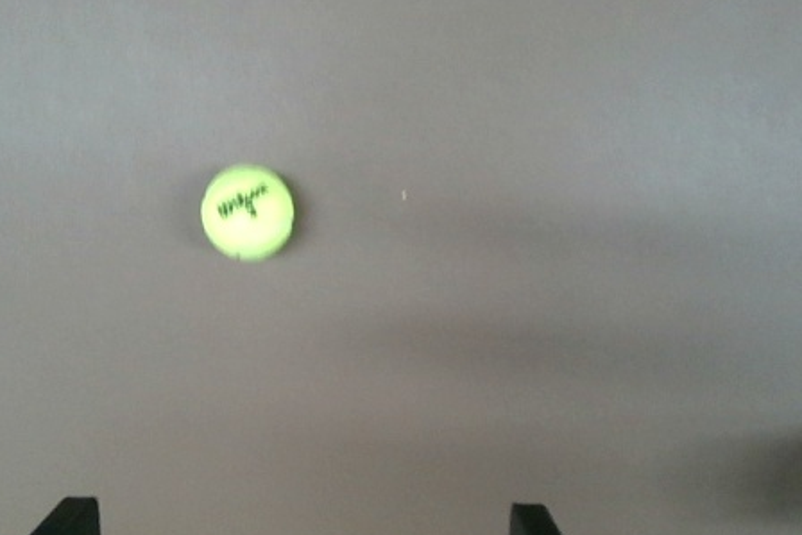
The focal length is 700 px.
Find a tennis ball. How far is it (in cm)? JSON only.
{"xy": [246, 208], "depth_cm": 49.7}
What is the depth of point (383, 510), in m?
0.607
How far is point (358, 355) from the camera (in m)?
0.582
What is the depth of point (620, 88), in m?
0.549
